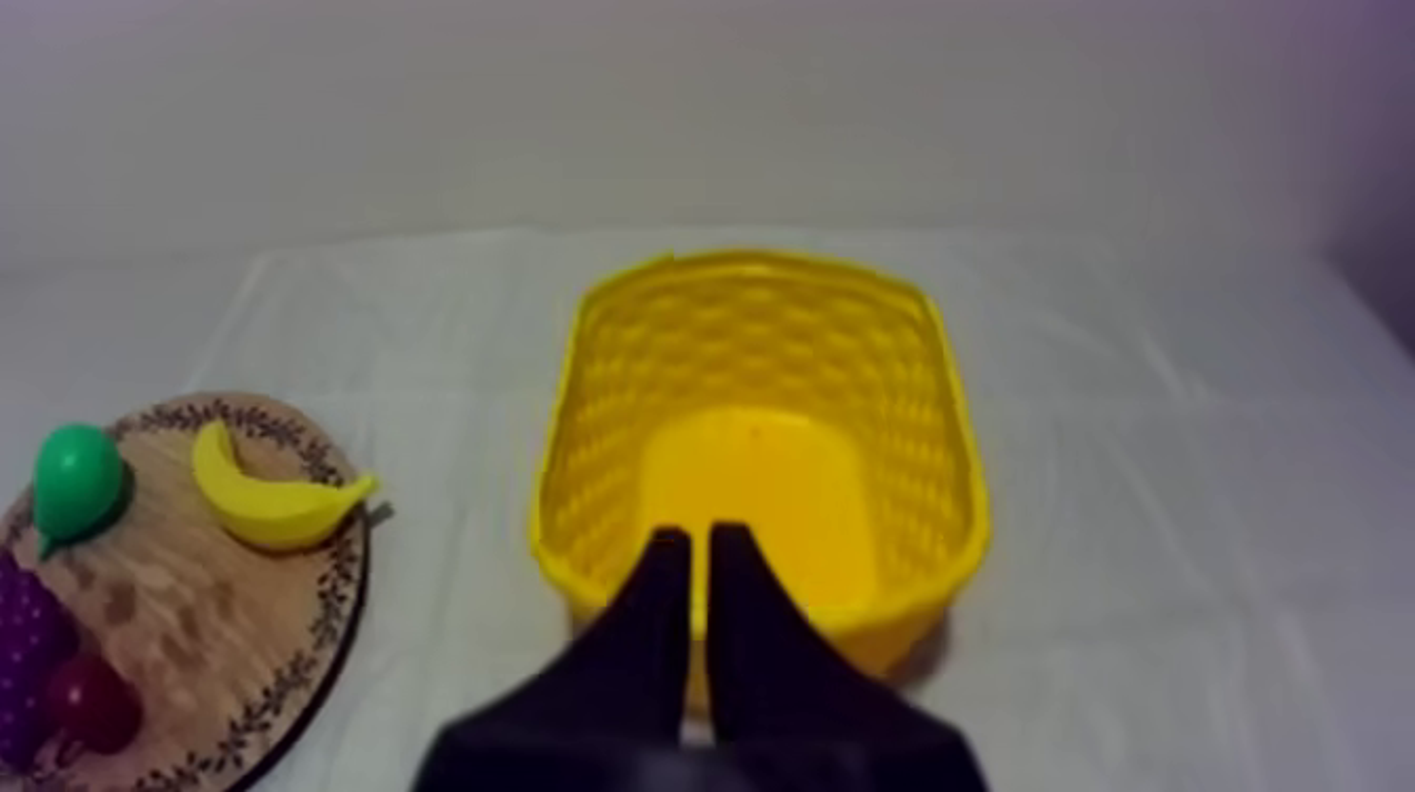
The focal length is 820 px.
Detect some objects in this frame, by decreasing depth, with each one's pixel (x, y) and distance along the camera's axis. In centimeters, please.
1. yellow basket: [809, 403]; 47.3 cm
2. green toy fruit: [81, 477]; 37.2 cm
3. yellow toy banana: [272, 517]; 36.8 cm
4. round wooden board: [228, 647]; 34.7 cm
5. red toy fruit: [87, 698]; 28.2 cm

